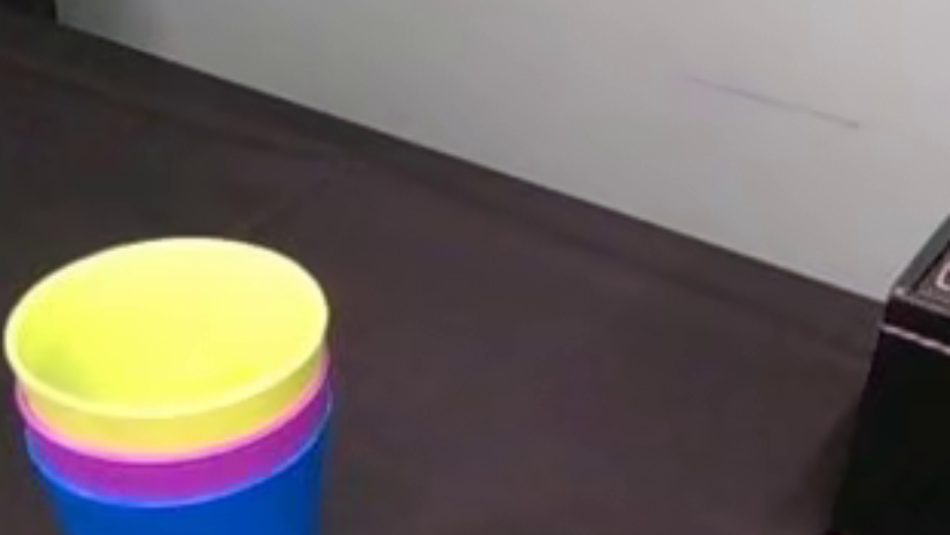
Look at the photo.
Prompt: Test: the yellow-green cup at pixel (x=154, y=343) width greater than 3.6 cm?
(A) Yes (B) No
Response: A

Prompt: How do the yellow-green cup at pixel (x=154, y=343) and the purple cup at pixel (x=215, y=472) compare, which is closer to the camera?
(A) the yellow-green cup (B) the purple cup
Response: B

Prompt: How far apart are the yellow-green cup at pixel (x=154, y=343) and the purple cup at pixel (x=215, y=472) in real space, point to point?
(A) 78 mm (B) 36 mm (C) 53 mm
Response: C

